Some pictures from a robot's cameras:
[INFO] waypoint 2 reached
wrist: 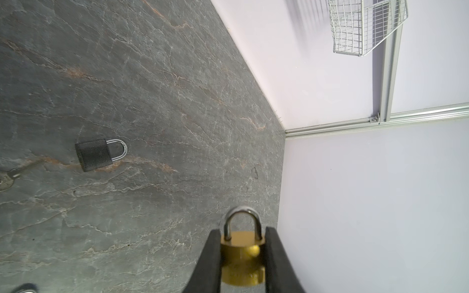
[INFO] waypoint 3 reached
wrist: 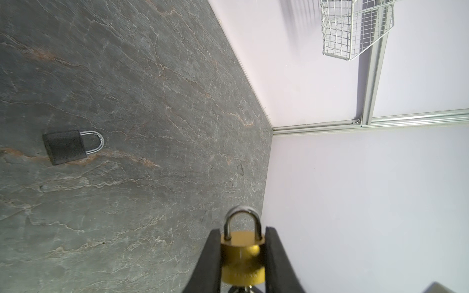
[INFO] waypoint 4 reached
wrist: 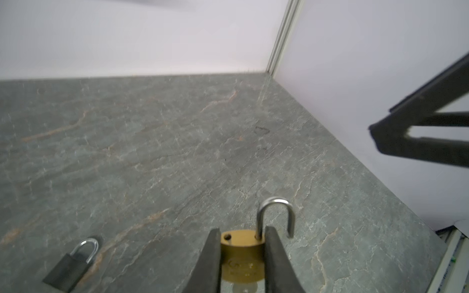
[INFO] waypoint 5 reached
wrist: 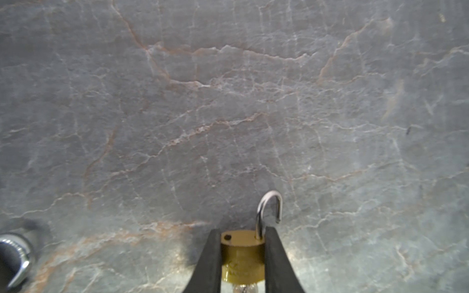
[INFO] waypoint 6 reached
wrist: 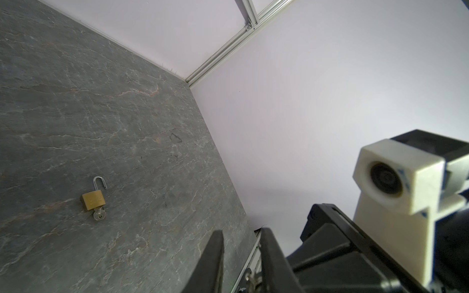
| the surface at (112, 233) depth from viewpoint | 11 in. |
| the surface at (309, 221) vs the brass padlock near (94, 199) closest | The surface at (309, 221). |
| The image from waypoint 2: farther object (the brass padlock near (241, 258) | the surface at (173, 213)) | The surface at (173, 213). |
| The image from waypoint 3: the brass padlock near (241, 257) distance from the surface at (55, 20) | 12 in. |
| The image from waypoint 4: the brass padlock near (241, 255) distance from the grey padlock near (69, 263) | 10 in. |
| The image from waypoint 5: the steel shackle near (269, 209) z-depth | 4 in. |
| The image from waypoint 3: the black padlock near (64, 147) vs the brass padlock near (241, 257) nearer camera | The brass padlock. |
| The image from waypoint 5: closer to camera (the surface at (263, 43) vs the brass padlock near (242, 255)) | The brass padlock near (242, 255). |
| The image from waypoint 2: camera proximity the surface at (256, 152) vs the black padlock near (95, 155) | The black padlock near (95, 155). |
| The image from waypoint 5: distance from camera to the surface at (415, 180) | 4 in. |
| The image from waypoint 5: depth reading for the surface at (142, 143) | 4 in. |
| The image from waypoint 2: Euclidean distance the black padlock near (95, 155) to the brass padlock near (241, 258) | 9 in. |
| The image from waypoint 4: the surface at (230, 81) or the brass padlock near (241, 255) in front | The brass padlock near (241, 255). |
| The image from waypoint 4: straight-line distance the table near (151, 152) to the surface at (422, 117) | 15 in. |
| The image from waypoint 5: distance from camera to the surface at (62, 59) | 4 in. |
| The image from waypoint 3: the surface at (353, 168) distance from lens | 26 in. |
